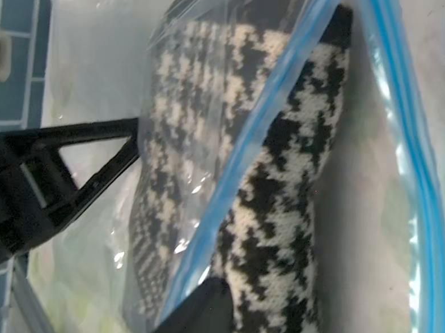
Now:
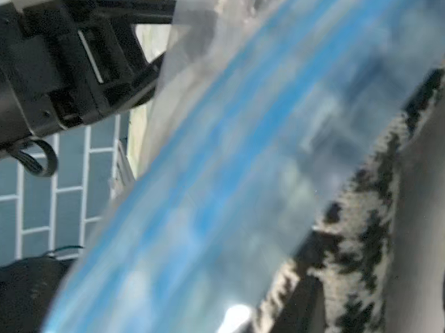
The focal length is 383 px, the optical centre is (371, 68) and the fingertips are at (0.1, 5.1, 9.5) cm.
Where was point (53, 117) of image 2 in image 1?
[0, 248]
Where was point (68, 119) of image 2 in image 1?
[13, 247]
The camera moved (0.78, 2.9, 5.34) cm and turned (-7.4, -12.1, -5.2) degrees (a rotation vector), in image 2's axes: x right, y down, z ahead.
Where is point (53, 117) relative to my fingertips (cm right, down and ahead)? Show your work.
Same point in image 1: (0, 248)
Lens distortion: small
With the camera's turn undone = (0, 248) rotated by (7.4, 12.1, 5.2) degrees = (133, 145)
Disparity in x = 133 - 53 = 80 px
Pixels from centre = 133 - 371 = -238 px
Depth = (focal length * move right - pixels from centre * move ahead) / disparity = (383 * 0.78 - (-238) * 5.34) / 80 = (298.74 - (-1270.92)) / 80 = 1569.66 / 80 = 19.6 cm
Right of the camera ≈ -16.4 cm
Down from the camera ≈ 2.3 cm
From the fingertips = (right, down, depth) - fingertips = (-16.4, 2.3, 19.6) - (0.1, 5.1, 9.5) = (-16.5, -2.8, 10.1) cm
Would closing now pinch that exact spot? no
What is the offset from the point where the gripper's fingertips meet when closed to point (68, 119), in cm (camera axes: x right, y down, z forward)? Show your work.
Same point in image 1: (13, 247)
Lens distortion: small
With the camera's turn undone = (13, 247) rotated by (7.4, 12.1, 5.2) degrees = (142, 145)
Disparity in x = 142 - 68 = 74 px
Pixels from centre = 142 - 371 = -229 px
Depth = (focal length * move right - pixels from centre * move ahead) / disparity = (383 * 0.78 - (-229) * 5.34) / 74 = (298.74 - (-1222.86)) / 74 = 1521.6 / 74 = 20.6 cm
Right of the camera ≈ -16.4 cm
Down from the camera ≈ 2.5 cm
From the fingertips = (right, down, depth) - fingertips = (-16.4, 2.5, 20.6) - (0.1, 5.1, 9.5) = (-16.5, -2.6, 11.1) cm
Would closing now pinch that exact spot? no
